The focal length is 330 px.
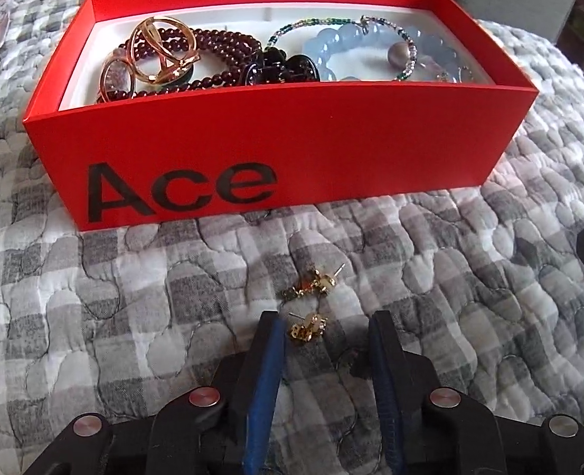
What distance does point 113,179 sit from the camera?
0.397 ft

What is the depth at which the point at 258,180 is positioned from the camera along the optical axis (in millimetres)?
137

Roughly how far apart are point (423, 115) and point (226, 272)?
0.087 meters

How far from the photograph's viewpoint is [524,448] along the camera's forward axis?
5.9 cm

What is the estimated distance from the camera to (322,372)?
0.117 meters

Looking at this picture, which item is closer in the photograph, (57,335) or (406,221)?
(57,335)

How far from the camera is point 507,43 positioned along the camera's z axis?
261 mm

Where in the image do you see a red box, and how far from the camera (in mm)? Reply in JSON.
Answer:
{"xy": [277, 137], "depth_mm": 120}

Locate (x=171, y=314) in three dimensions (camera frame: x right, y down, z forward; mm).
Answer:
(-41, 26, 124)

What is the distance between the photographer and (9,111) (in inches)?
6.91

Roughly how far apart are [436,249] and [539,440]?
95 mm

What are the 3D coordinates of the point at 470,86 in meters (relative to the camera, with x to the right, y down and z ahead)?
(0.059, -0.050, 0.113)

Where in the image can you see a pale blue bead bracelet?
(346, 44)

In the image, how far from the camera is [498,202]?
161 mm

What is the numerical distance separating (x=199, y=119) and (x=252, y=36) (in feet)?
0.218

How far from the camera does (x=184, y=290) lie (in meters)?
0.130

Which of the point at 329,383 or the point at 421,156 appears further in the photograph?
the point at 421,156

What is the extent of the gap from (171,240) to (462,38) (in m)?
0.159
